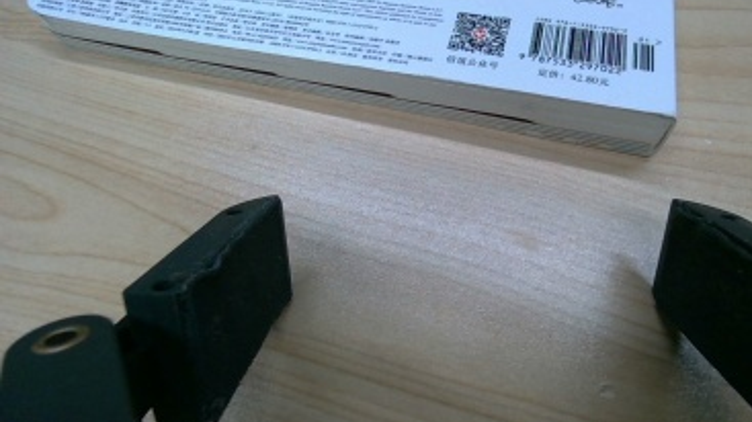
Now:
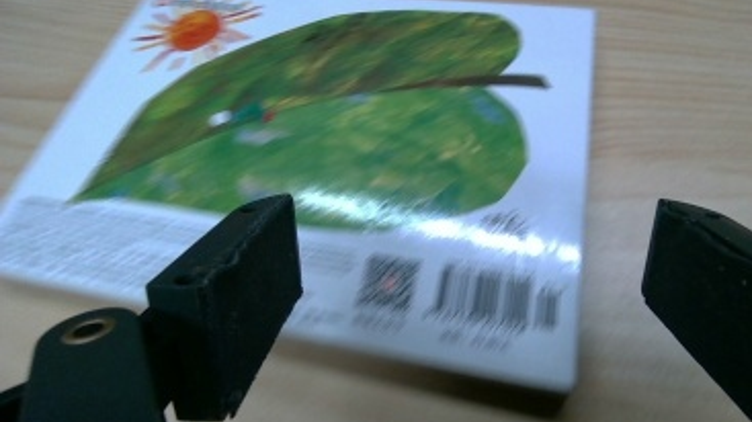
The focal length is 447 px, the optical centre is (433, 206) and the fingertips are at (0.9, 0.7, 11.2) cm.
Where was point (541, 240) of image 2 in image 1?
[633, 5]
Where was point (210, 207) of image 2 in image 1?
out of view
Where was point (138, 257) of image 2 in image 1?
[213, 8]
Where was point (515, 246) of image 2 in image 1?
[605, 11]
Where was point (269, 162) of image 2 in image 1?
out of view
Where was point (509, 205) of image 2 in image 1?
out of view
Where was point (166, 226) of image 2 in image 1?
out of view
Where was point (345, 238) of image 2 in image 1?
out of view
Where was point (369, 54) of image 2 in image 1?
out of view
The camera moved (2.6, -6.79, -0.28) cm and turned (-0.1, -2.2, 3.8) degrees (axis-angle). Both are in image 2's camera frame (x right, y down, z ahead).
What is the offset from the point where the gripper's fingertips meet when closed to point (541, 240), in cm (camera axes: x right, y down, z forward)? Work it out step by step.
Match in image 1: (633, 5)
Lens distortion: small
Without the rotation = (633, 5) rotated by (0.1, 2.2, -3.8) degrees = (640, -13)
Parallax in y = -13 - 240 = -253 px
Pixels from centre = -13 - 206 = -219 px
Depth = (focal length × move down - pixels from centre × move ahead) / parallax = (447 × (-6.79) - (-219) × (-0.28)) / (-253) = (-3035.13 - 61.32) / (-253) = -3096.45 / (-253) = 12.2 cm
Right of the camera = (x - centre x) × depth / focal length = (541 - 433) × 12.2 / 447 = 2.9 cm
Down from the camera = (y - centre y) × depth / focal length = (240 - 206) × 12.2 / 447 = 0.9 cm
From the fingertips = (right, down, depth) - fingertips = (2.9, 0.9, 12.2) - (0.9, 0.7, 11.2) = (2.0, 0.2, 1.0) cm
Between the fingers? maybe
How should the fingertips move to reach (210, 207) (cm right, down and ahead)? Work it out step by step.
Match in image 1: out of view, so can't triangulate
Depth by eye ≈ 13.7 cm
Right of the camera = (x - centre x) × depth / focal length = (210 - 433) × 13.7 / 447 = -6.8 cm
Down from the camera = (y - centre y) × depth / focal length = (207 - 206) × 13.7 / 447 = 0.0 cm
From the fingertips = (right, down, depth) - fingertips = (-6.8, 0.0, 13.7) - (0.9, 0.7, 11.2) = (-7.7, -0.7, 2.5) cm
Between the fingers? no
